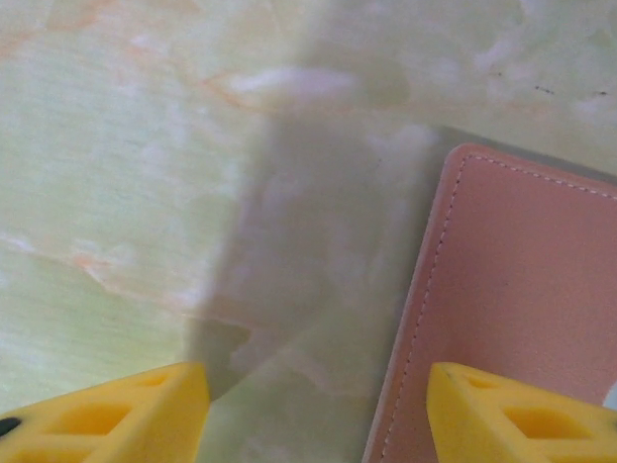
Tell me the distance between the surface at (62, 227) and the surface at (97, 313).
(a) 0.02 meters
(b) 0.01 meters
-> (a) 0.02 meters
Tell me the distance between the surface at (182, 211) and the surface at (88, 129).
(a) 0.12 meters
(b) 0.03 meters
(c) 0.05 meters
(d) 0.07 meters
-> (b) 0.03 meters
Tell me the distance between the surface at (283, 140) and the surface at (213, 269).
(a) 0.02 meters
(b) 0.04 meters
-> (b) 0.04 meters
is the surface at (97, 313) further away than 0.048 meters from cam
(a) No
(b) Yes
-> (b) Yes
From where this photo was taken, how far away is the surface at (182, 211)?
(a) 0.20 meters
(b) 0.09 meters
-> (b) 0.09 meters
